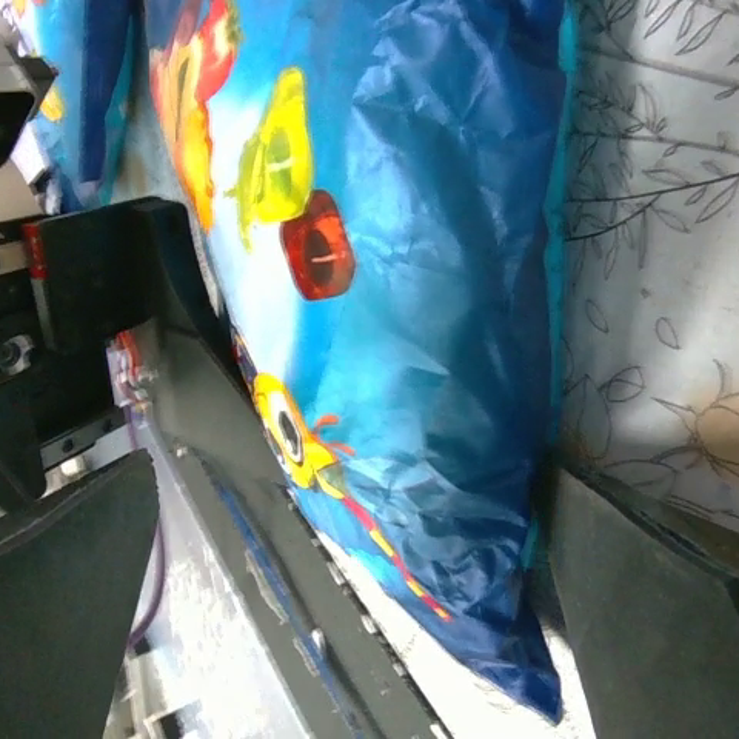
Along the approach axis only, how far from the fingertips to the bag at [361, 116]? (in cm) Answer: 2.7 centimetres
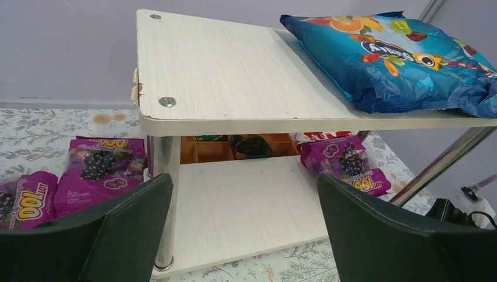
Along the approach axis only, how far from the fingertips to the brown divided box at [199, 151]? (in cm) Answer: 27.7 centimetres
